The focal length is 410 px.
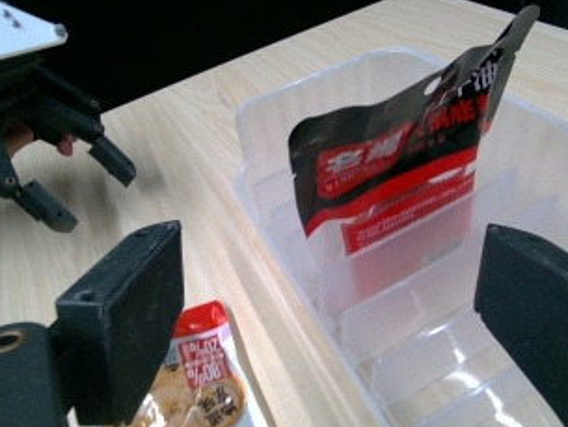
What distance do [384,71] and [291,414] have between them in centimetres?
22.0

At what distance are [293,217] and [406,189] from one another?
6.8cm

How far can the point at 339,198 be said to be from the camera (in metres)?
0.174

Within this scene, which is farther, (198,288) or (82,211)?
(82,211)

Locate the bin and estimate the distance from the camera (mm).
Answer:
[408,317], 197 mm

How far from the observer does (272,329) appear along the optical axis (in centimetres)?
24.4

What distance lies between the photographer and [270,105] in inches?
10.17

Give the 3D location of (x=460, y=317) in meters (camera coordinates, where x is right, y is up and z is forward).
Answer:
(0.075, -0.044, 0.170)

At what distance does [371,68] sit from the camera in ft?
0.893

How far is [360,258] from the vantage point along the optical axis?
191 millimetres

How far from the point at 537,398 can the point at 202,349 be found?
0.172m

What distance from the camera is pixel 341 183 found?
16.8 centimetres

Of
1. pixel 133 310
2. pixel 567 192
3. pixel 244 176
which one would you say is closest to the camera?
pixel 133 310

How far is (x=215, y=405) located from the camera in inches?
7.98

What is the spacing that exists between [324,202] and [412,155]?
46mm

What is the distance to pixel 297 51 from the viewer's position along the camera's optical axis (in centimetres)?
49.7

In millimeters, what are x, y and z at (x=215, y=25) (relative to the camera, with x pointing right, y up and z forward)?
(-158, 432, 929)

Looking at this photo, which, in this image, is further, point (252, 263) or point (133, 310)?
point (252, 263)
